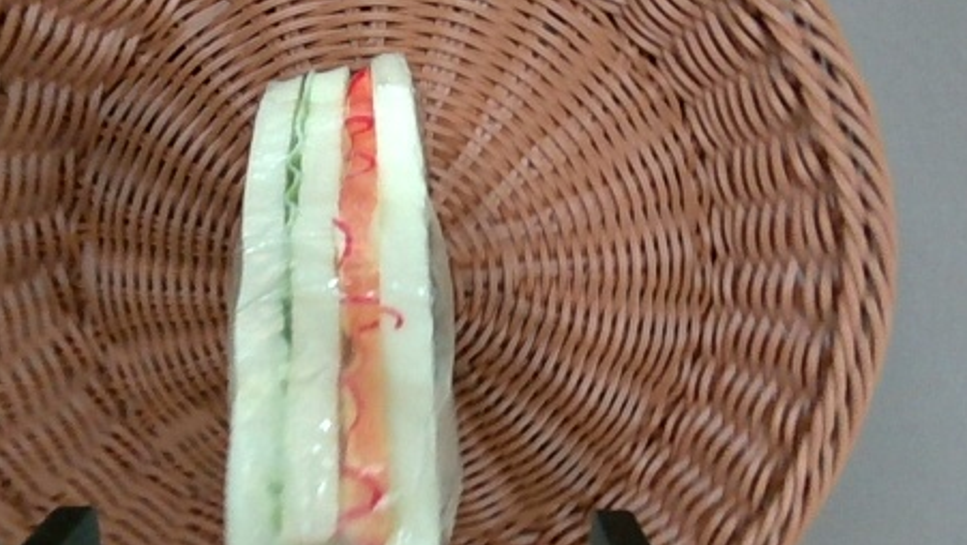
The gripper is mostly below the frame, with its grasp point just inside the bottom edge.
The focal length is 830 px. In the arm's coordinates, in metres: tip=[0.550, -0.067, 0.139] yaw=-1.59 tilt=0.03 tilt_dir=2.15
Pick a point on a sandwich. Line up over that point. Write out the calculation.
Sandwich: at (337, 352)
Spot straight below the gripper: (360, 474)
Offset right in the picture ≈ -0.005 m
Offset up in the picture ≈ 0.023 m
Picture right, in the arm's axes = (cos(yaw), sin(yaw)) = (cos(-1.59), sin(-1.59)) = (-0.019, -1.000)
Picture up, in the arm's axes = (-sin(yaw), cos(yaw)) = (1.000, -0.019)
Move = offset right × picture right + offset up × picture up = -0.005 × (-0.019, -1.000) + 0.023 × (1.000, -0.019) = (0.023, 0.005) m
Goal = tip + move = (0.550, -0.067) + (0.023, 0.005) = (0.573, -0.062) m
Length of the move = √(0.023² + 0.005²) = 0.024 m
Lined up before moving (within 0.02 m)? 0.024 ≥ 0.02, so no
